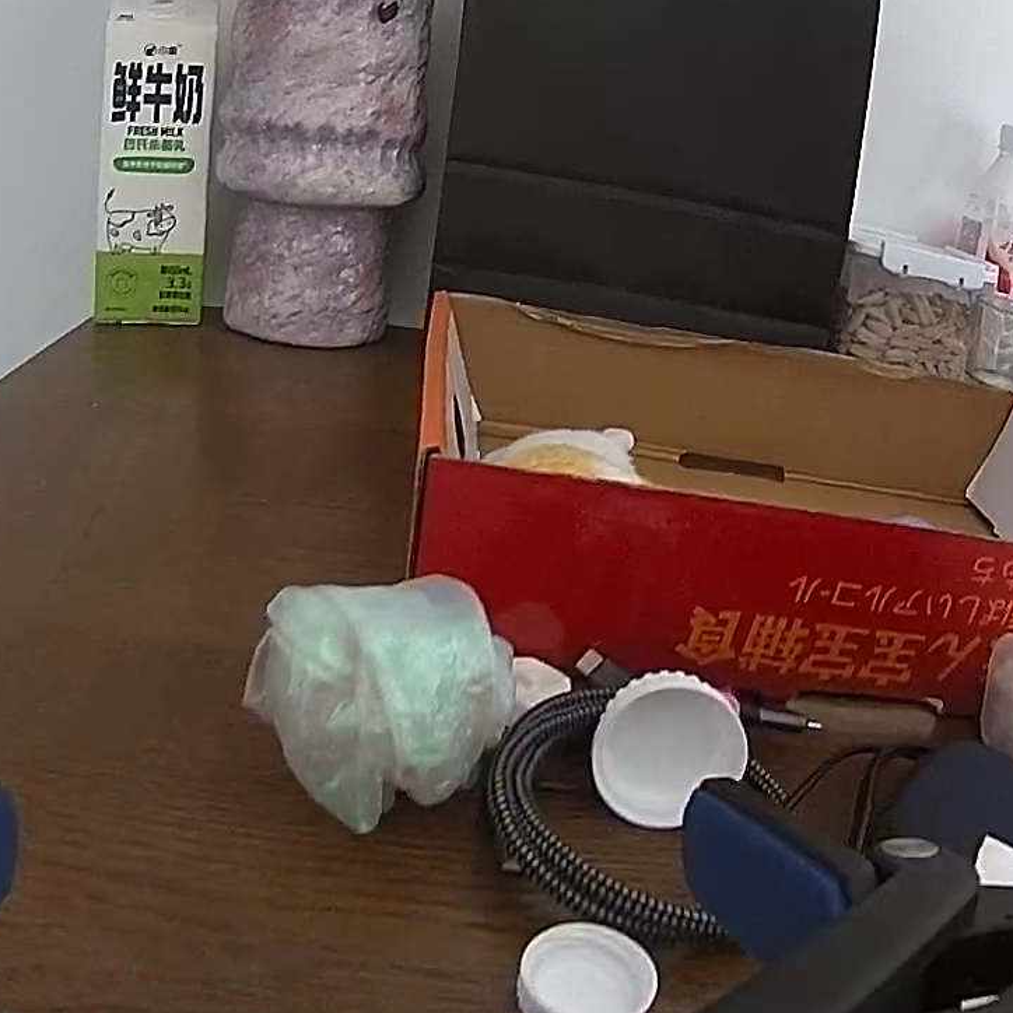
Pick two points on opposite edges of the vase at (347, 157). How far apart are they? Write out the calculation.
Real size ~ 12.7 cm
Edges: (217, 147), (421, 164)
Apparent size = sqrt((421 - 217)**2 + (164 - 147)**2) = 205 px
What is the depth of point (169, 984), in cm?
20.8
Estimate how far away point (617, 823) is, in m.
0.268
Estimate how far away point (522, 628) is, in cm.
32.2
